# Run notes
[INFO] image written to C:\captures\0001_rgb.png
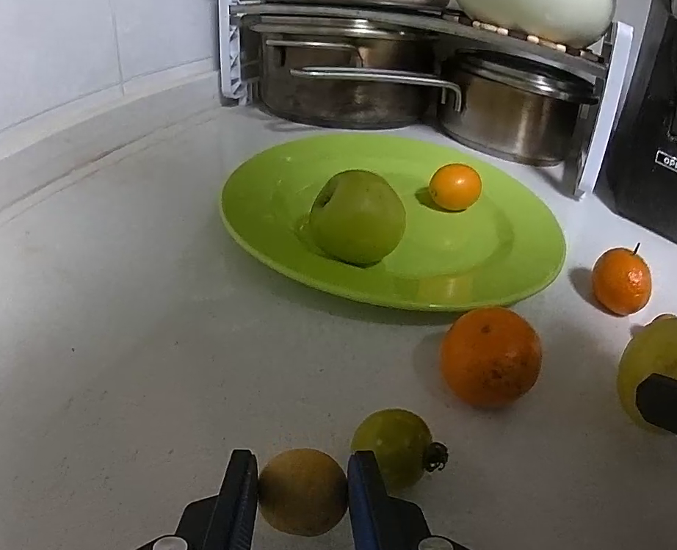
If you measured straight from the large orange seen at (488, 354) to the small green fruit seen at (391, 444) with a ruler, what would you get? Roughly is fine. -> Around 5 cm
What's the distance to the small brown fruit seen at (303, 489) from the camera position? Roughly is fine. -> Around 10 cm
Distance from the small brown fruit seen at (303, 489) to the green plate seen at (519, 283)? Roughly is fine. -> Around 17 cm
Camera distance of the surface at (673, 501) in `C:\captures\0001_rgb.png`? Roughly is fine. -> Around 14 cm
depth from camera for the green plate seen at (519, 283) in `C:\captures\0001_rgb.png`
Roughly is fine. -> Around 23 cm
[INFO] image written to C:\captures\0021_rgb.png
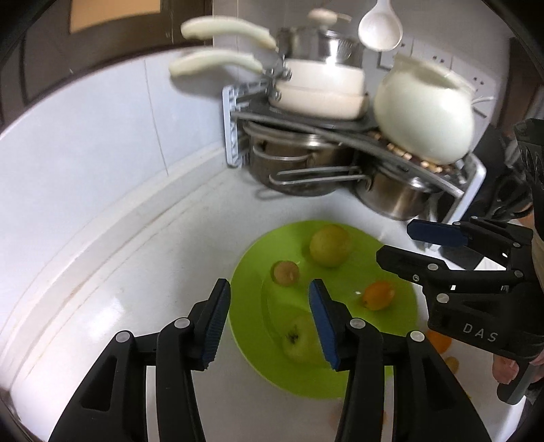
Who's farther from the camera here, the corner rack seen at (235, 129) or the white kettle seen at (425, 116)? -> The corner rack
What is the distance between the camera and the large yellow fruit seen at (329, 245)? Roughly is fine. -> Around 22 cm
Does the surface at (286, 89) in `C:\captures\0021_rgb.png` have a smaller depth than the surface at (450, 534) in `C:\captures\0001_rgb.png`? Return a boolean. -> False
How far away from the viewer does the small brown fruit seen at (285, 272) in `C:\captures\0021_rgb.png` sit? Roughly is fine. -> Around 22 cm
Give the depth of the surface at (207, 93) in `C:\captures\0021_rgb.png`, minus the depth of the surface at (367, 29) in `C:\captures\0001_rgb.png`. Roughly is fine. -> -9 cm
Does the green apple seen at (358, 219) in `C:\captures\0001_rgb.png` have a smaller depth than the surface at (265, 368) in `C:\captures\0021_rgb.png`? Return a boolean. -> False
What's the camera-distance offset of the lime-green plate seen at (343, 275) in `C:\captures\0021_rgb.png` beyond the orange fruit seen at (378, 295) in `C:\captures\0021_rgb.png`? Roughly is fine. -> Around 5 cm
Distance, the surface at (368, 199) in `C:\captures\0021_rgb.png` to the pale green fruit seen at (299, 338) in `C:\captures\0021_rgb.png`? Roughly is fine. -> Around 27 cm
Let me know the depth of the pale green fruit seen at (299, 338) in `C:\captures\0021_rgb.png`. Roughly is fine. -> Around 15 cm
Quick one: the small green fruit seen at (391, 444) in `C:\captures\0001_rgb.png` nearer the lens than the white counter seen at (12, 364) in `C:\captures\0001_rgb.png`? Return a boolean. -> True
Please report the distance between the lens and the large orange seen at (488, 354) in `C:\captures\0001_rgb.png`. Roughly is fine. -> Around 16 cm
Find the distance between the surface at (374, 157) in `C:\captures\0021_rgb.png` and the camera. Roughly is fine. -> Around 29 cm
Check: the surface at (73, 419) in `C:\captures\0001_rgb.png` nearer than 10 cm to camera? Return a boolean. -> False
